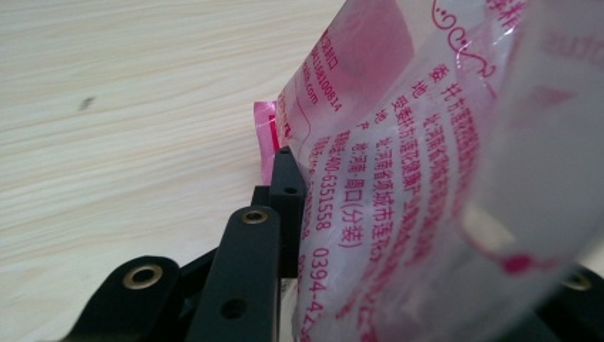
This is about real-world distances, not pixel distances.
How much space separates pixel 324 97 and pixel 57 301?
0.502 feet

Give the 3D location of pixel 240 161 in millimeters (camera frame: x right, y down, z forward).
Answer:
(-39, -6, 196)

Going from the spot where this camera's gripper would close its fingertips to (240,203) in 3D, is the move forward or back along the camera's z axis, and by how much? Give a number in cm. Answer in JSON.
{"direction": "forward", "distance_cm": 6.6}

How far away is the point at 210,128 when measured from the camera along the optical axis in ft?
0.697

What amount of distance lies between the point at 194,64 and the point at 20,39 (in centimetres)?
15.9

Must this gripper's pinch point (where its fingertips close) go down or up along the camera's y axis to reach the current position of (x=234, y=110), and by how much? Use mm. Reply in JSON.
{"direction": "up", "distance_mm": 46}

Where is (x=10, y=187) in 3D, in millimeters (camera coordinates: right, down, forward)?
(-169, 9, 178)

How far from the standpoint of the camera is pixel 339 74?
0.096m

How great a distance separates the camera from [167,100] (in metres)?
0.228

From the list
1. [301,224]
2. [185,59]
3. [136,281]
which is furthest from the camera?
[185,59]

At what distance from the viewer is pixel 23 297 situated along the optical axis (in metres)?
0.143

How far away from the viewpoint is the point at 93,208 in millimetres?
172

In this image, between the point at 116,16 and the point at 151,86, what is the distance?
125 millimetres

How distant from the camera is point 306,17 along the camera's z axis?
1.023 feet

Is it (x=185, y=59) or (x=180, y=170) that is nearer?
(x=180, y=170)

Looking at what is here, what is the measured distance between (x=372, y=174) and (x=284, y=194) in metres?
0.026

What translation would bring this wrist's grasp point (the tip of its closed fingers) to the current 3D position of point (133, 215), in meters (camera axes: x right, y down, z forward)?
(-0.103, 0.023, 0.059)

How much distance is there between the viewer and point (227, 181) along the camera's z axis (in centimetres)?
18.7

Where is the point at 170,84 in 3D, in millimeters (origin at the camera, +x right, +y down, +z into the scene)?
(-102, -67, 239)

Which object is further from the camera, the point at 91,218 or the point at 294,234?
the point at 91,218

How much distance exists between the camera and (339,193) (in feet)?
0.264

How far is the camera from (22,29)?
27.8cm

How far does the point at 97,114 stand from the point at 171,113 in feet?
0.168

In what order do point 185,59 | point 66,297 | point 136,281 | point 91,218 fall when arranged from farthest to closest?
point 185,59, point 91,218, point 66,297, point 136,281

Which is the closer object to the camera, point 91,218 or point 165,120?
point 91,218

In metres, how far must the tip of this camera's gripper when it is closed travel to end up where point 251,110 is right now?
0.131

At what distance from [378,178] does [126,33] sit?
0.987ft
